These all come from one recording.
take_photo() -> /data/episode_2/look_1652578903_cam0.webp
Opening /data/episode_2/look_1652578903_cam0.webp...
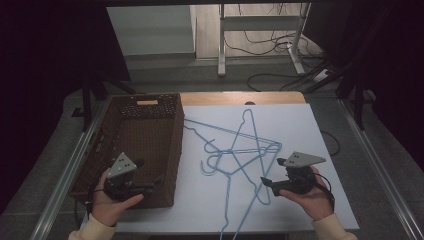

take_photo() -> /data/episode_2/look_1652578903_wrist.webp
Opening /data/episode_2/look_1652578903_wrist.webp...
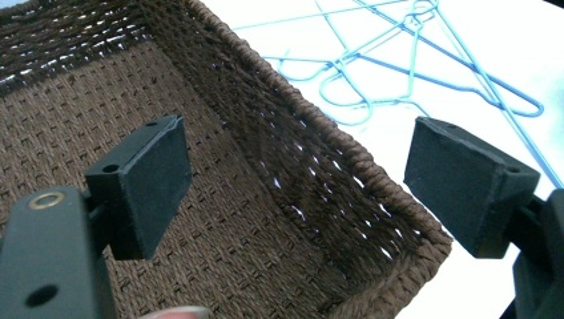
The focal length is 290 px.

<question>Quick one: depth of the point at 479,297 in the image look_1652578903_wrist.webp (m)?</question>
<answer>0.209 metres</answer>
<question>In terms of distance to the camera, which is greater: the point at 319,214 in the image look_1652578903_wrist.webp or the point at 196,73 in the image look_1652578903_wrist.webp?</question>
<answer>the point at 196,73 in the image look_1652578903_wrist.webp</answer>
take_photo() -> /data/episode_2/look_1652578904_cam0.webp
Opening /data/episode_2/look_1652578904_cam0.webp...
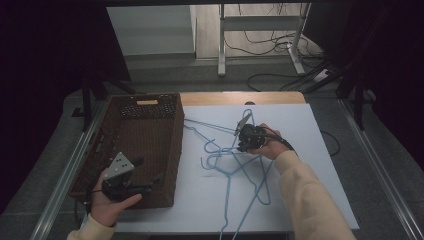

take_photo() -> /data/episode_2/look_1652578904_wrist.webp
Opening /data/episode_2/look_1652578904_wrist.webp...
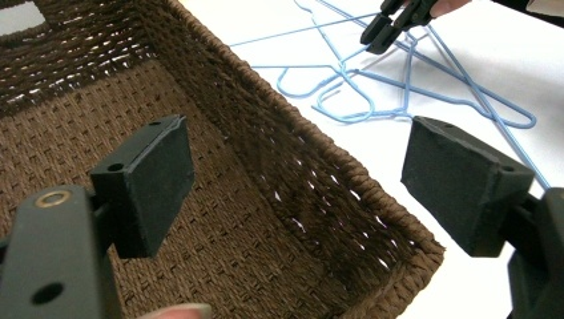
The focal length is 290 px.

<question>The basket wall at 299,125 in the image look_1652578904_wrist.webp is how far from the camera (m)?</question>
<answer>0.152 metres</answer>
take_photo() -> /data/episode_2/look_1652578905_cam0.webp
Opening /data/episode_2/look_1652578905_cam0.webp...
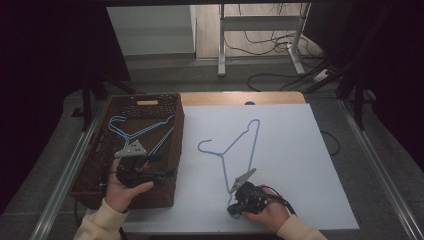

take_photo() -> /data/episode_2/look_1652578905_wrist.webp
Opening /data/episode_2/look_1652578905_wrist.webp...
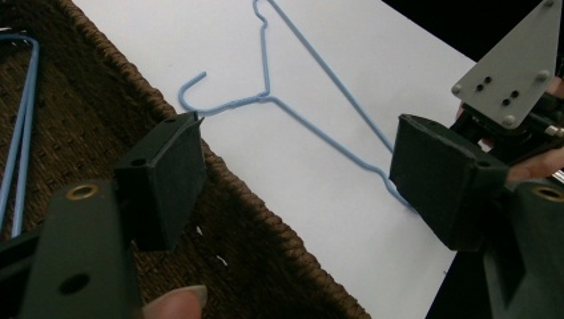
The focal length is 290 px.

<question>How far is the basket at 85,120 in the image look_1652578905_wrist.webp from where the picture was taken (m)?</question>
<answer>0.254 metres</answer>
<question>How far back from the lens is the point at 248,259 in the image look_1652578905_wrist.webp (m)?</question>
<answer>0.158 metres</answer>
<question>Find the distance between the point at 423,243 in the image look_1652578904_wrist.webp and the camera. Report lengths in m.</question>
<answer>0.113 metres</answer>
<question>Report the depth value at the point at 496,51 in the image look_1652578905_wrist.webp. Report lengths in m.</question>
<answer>0.205 metres</answer>
